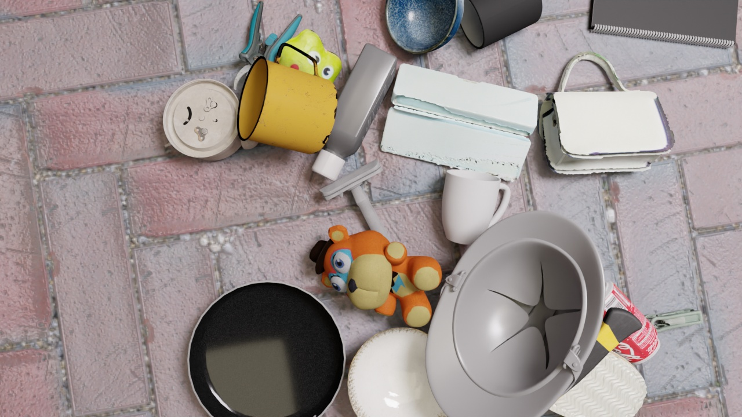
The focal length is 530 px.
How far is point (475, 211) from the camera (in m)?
0.682
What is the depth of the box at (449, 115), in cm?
73.0
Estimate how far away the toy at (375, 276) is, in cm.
68.8
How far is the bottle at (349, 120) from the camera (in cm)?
70.2
